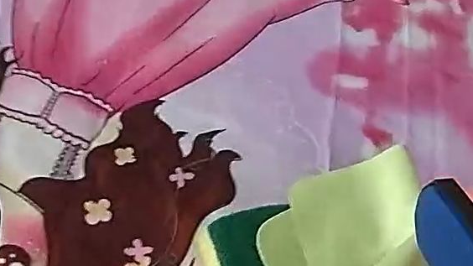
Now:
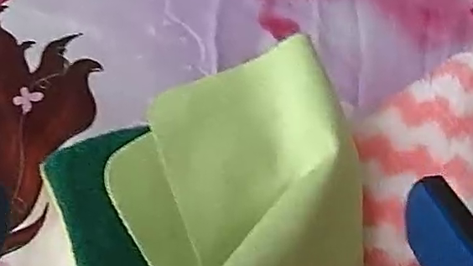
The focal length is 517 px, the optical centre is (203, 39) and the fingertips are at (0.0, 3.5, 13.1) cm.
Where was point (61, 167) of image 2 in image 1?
[222, 230]
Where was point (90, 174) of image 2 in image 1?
[245, 237]
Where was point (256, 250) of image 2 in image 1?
out of view
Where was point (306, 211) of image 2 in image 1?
out of view
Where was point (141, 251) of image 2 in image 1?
out of view
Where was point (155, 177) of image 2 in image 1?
[292, 242]
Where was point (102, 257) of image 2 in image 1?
out of view
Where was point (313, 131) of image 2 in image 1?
[405, 215]
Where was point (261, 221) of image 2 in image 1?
out of view
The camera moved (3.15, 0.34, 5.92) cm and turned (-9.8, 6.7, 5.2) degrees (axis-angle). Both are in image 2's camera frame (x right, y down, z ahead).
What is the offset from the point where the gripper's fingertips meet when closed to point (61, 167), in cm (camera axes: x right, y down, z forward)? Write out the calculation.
In image 1: (222, 230)
Lens distortion: too large to triangulate
Depth by eye ≈ 14.6 cm
Right of the camera ≈ -4.2 cm
Down from the camera ≈ 3.8 cm
Offset = (right, down, depth) - fingertips = (-4.2, 3.8, 14.6) - (0.0, 3.5, 13.1) = (-4.2, 0.3, 1.5) cm
Between the fingers? maybe
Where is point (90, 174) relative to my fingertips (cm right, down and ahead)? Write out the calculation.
In image 1: (245, 237)
Lens distortion: too large to triangulate
Depth by eye ≈ 14.6 cm
Right of the camera ≈ -3.3 cm
Down from the camera ≈ 4.0 cm
Offset = (right, down, depth) - fingertips = (-3.3, 4.0, 14.6) - (0.0, 3.5, 13.1) = (-3.3, 0.5, 1.5) cm
Between the fingers? maybe
